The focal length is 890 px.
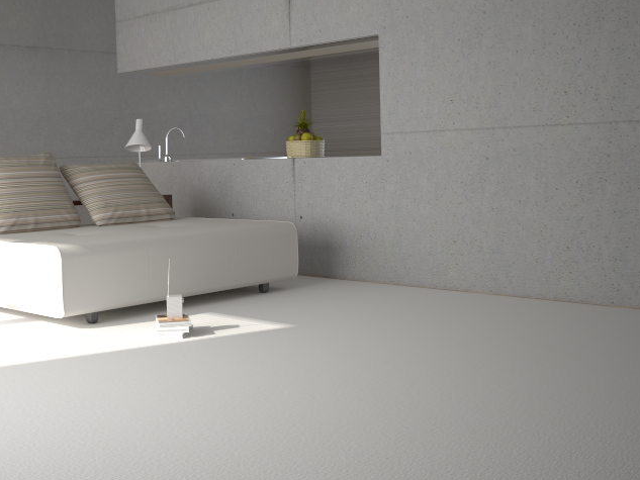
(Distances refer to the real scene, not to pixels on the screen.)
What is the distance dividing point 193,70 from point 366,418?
6.34m

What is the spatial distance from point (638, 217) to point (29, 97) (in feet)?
21.2

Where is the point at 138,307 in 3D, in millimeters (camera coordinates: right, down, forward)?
(-1274, 475, 6208)

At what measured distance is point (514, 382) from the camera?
160 inches

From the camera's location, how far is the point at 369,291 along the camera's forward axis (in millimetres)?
6776

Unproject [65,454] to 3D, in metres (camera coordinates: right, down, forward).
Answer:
(-0.90, 0.76, 3.13)

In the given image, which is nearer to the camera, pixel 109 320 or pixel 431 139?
pixel 109 320

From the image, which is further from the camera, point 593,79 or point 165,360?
point 593,79

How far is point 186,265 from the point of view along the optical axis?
607 centimetres

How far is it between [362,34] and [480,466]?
186 inches

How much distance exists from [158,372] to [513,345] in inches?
73.7

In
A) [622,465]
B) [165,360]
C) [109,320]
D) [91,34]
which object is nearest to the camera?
[622,465]

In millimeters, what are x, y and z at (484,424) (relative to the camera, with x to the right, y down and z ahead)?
(612, 690, 3457)

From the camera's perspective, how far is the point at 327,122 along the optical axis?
12773 mm

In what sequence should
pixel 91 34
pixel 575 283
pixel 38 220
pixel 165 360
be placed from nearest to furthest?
1. pixel 165 360
2. pixel 575 283
3. pixel 38 220
4. pixel 91 34

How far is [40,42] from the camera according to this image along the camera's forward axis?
9.53 m

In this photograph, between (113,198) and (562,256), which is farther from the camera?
(113,198)

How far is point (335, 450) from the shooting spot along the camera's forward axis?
10.4 ft

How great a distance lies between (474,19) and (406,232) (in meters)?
1.68

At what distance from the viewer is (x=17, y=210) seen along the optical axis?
6.47 meters

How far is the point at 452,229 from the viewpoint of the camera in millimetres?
6727

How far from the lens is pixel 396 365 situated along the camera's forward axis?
174 inches

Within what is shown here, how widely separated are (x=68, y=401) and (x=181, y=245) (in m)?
2.32
